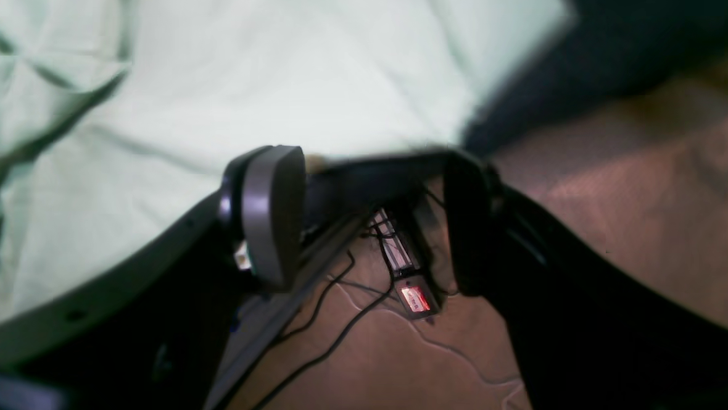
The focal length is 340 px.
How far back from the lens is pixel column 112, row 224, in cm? 22.0cm.
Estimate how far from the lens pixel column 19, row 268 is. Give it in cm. 24.9cm.
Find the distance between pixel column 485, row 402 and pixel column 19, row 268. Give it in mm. 1152mm.
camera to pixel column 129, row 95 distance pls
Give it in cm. 19.0cm.
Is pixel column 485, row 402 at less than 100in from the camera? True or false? True.
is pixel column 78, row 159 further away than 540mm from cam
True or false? False.
